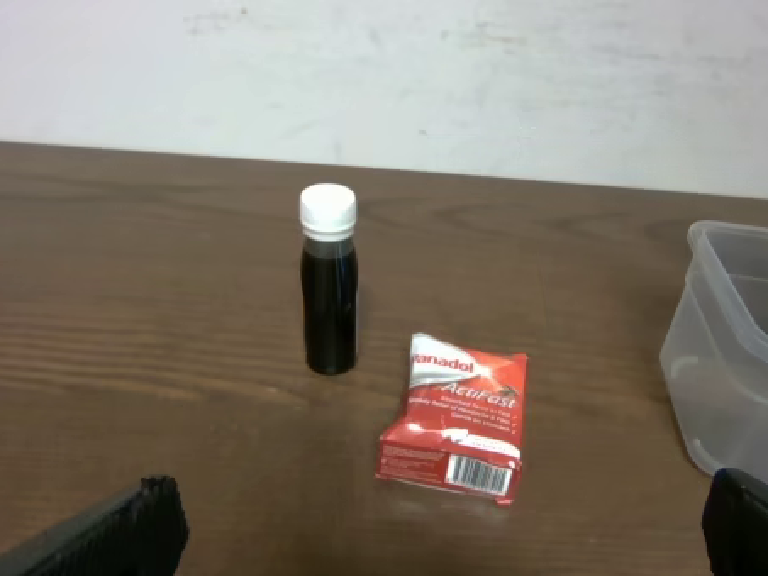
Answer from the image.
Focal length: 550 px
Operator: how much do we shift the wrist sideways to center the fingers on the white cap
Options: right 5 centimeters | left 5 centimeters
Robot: left 5 centimeters
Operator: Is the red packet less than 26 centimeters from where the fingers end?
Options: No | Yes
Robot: Yes
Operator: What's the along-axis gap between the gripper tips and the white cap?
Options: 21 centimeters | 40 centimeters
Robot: 21 centimeters
